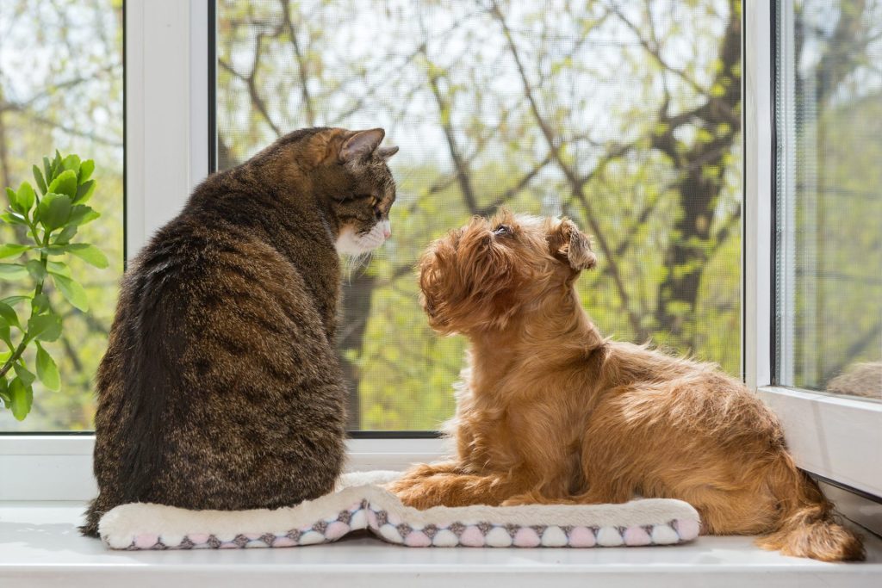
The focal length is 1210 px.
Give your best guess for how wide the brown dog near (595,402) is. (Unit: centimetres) Roughly 18.1 cm
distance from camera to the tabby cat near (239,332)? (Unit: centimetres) Roughly 109.9 cm
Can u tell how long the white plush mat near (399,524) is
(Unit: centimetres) Roughly 54.5 cm
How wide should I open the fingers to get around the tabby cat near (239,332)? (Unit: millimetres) Roughly 227 mm
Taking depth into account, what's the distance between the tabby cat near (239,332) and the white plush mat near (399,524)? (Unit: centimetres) Roughly 22.7 cm
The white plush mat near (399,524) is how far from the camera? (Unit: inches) Roughly 43.4 in
